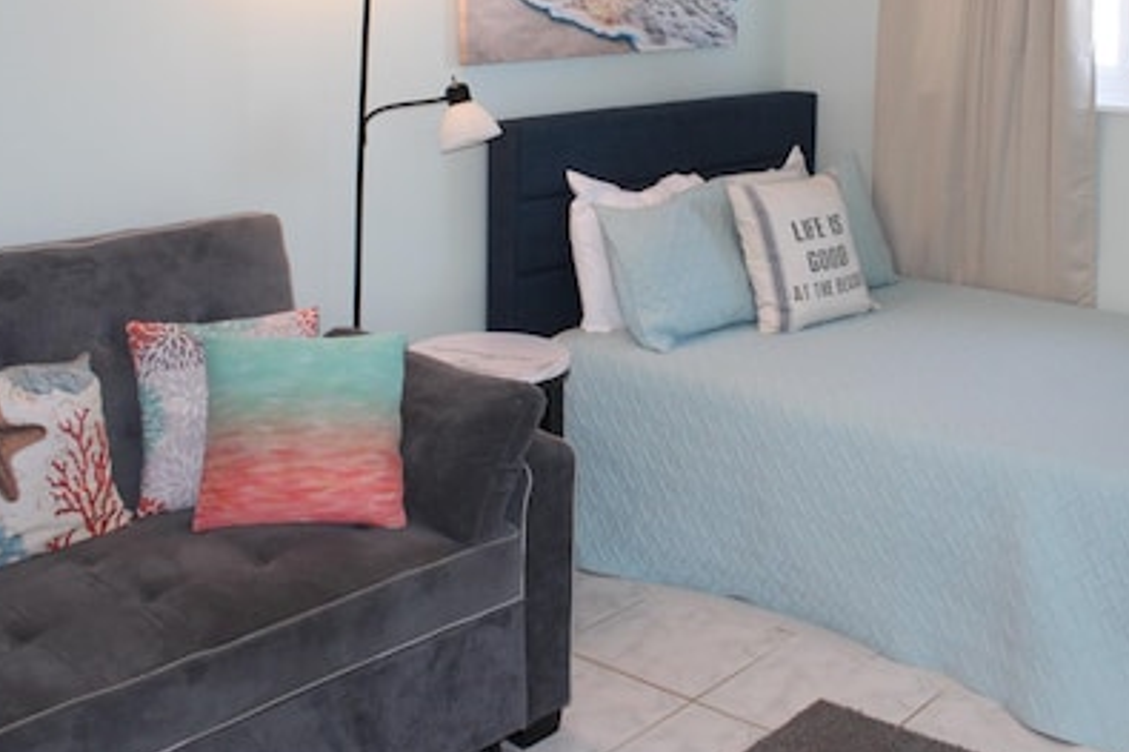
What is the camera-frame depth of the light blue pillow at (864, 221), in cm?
444.9
